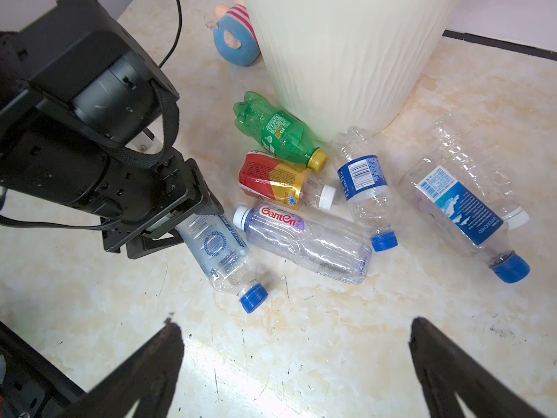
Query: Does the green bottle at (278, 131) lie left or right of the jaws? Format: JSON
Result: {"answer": "left"}
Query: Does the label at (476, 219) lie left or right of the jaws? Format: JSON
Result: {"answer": "right"}
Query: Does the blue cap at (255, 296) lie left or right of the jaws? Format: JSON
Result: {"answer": "left"}
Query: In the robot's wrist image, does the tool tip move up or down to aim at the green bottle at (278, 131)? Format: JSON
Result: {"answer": "up"}
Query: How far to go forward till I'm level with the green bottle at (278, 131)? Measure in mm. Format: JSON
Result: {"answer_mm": 269}
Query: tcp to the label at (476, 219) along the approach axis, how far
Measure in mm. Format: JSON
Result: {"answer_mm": 164}
